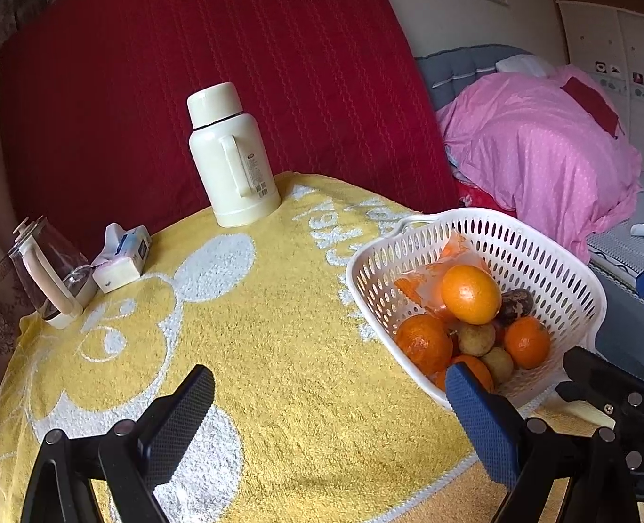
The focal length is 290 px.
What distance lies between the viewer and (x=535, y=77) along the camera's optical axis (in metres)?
0.996

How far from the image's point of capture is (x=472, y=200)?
1175 millimetres

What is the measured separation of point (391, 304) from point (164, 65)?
42.63 inches

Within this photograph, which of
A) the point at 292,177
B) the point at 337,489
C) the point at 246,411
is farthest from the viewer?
the point at 292,177

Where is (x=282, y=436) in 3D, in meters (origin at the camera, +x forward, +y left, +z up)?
(0.183, 0.030, -0.127)

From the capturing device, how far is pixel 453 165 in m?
1.237

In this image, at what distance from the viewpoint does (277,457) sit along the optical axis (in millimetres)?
169

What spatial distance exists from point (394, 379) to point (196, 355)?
194 millimetres

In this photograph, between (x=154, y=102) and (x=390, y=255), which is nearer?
(x=390, y=255)

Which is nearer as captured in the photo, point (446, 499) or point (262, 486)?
point (446, 499)

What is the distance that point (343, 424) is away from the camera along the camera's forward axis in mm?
182

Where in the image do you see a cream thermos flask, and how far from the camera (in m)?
(231, 156), 0.395 m

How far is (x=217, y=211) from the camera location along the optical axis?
0.489m

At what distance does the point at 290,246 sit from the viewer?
1.285ft

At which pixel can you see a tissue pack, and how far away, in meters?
(125, 260), 0.407 meters

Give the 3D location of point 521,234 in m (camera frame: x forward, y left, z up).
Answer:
(0.210, -0.174, 0.027)

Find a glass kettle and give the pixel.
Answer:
(50, 269)

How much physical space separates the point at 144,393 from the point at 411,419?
25.5 centimetres

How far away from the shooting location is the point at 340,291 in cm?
30.0

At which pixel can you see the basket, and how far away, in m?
(544, 246), 0.188 m

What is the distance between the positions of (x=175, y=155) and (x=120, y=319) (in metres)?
0.709
